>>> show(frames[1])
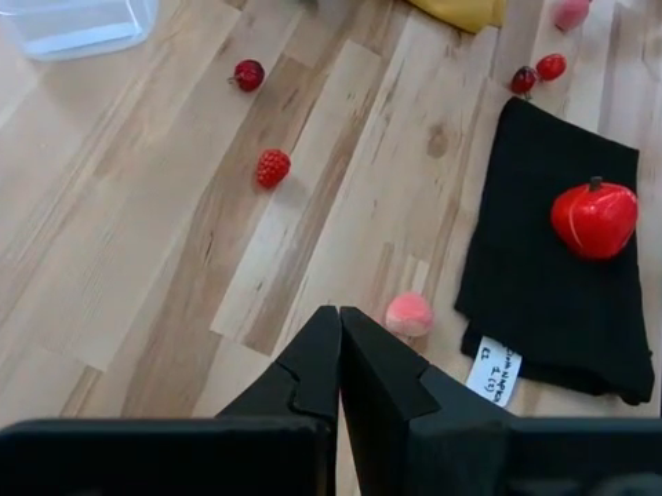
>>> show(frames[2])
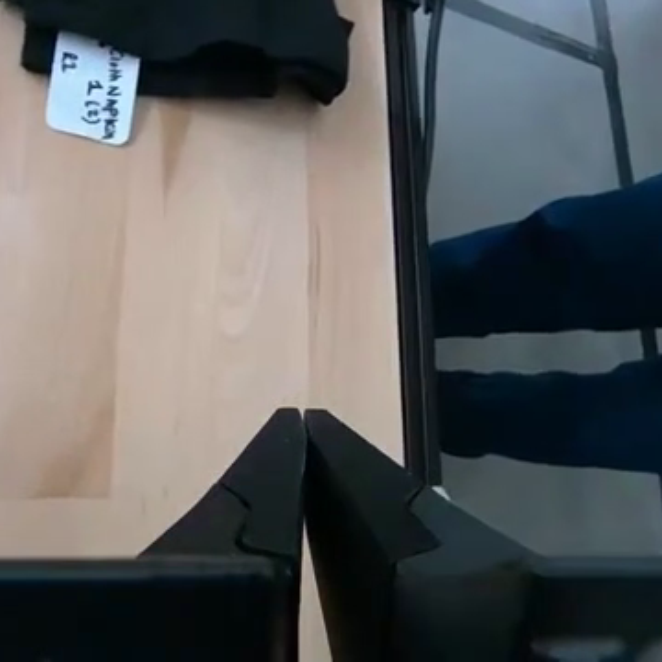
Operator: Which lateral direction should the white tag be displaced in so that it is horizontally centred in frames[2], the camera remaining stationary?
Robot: Right.
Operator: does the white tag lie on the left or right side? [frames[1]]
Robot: Right.
